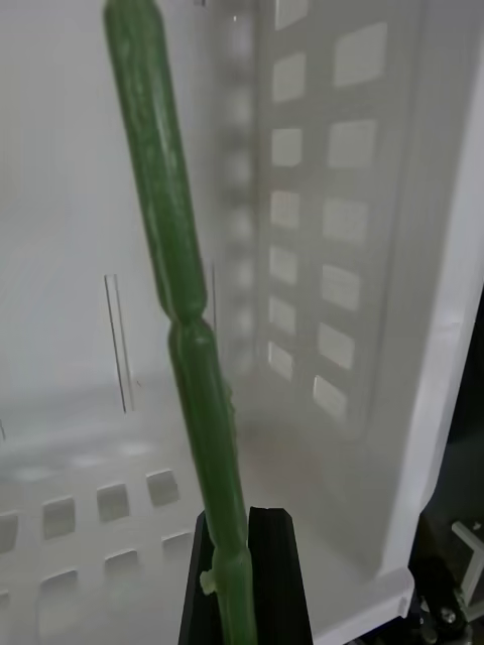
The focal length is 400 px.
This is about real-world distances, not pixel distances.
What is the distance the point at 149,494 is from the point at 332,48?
209 mm

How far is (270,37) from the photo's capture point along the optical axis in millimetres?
159

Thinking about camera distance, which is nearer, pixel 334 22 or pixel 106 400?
pixel 334 22

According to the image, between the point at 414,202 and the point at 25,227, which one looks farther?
the point at 25,227

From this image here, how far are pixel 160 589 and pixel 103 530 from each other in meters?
0.039

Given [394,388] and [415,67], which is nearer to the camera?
[415,67]

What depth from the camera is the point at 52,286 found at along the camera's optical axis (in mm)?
169

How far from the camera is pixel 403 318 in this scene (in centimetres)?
13.2

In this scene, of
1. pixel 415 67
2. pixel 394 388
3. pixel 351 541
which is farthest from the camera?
pixel 351 541

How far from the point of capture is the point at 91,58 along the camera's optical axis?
0.145 metres

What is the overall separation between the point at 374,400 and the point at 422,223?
6.8 centimetres

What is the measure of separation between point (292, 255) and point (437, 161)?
0.076 meters

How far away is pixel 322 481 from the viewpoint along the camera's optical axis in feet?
0.627

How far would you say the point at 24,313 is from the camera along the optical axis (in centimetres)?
16.8

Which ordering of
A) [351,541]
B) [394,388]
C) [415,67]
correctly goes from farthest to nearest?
[351,541]
[394,388]
[415,67]

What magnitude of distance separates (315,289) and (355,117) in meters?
0.067

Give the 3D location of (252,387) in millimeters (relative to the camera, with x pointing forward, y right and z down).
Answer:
(224, 9, 36)

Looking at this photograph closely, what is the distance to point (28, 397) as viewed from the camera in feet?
0.597

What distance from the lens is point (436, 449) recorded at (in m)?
0.152

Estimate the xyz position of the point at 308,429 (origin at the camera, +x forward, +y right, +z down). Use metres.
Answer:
(0.195, 0.035, 0.052)

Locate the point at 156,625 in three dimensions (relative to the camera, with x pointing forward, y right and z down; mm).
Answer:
(153, -31, 118)

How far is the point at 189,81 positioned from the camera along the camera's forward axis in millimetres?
160

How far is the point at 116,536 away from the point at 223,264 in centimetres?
13.8
